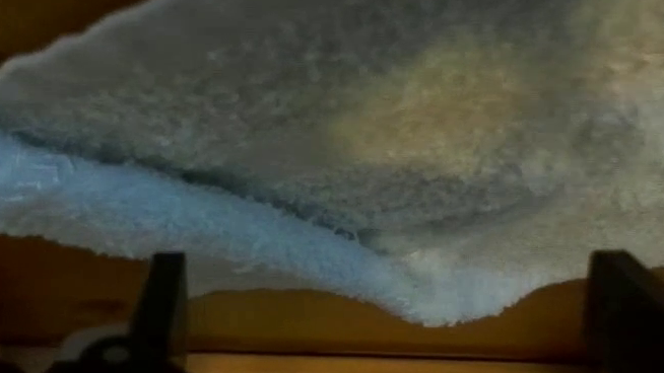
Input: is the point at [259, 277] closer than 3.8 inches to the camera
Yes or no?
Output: no
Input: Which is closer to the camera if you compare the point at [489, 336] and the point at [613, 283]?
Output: the point at [613, 283]
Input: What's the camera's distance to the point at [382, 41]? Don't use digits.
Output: five inches
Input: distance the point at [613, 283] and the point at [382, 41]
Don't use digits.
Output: three inches
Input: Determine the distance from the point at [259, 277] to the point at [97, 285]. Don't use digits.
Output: three inches
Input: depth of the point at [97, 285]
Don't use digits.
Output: ten inches
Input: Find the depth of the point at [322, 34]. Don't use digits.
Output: five inches
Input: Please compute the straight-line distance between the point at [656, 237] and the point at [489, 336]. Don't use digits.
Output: seven inches
